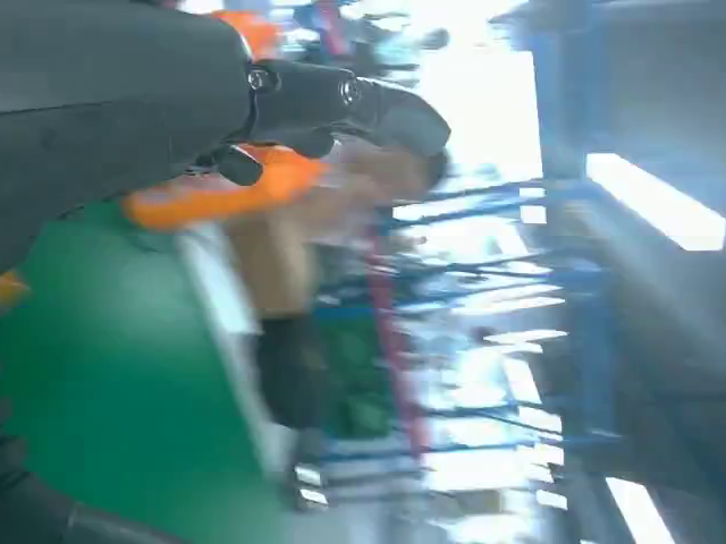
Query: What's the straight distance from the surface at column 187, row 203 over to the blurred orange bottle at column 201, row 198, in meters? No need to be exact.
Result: ~0.02 meters
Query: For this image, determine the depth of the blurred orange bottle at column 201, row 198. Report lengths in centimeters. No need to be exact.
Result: 61 centimeters or so.
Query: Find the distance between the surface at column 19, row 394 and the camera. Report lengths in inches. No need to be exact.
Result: Roughly 17 inches from the viewpoint.
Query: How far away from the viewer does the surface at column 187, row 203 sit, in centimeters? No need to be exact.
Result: Around 62 centimeters.
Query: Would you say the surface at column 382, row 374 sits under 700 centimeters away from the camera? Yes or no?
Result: yes
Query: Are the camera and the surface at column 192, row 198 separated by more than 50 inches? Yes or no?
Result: no
